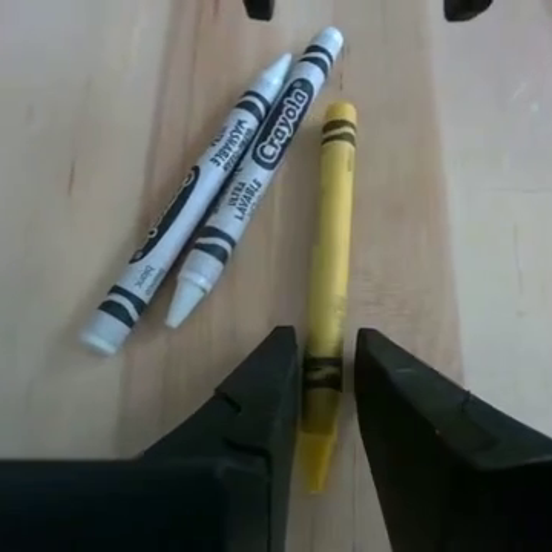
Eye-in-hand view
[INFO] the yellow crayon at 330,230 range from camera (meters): 0.116
